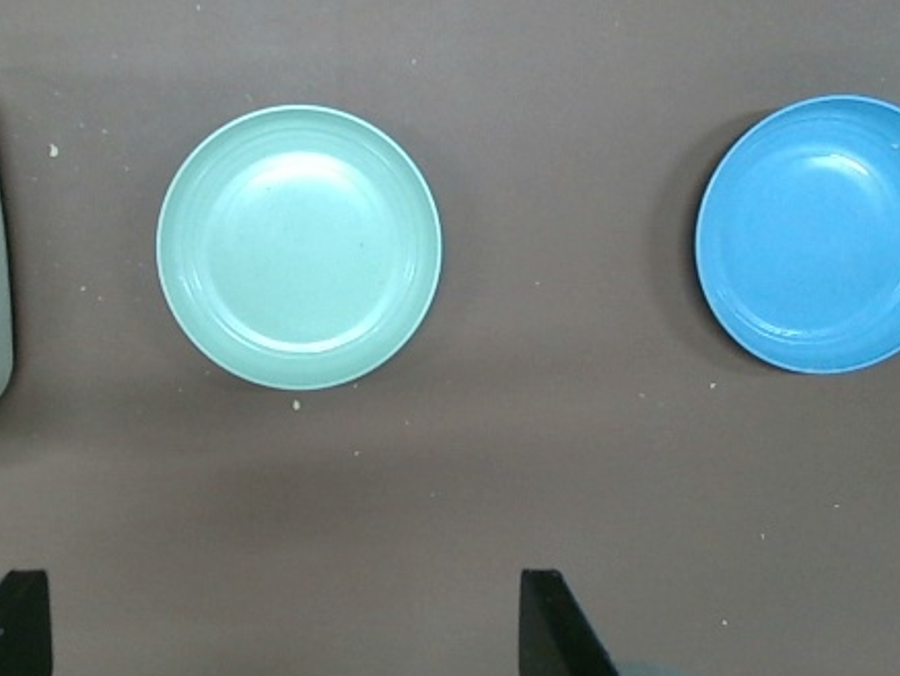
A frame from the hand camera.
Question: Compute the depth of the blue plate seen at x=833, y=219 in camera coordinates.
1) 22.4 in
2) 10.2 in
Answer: 1) 22.4 in

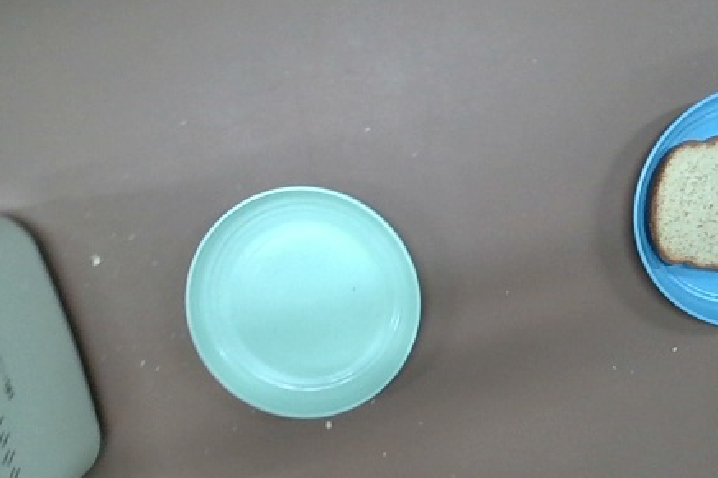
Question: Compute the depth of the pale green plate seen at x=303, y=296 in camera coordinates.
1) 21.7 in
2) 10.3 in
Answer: 1) 21.7 in

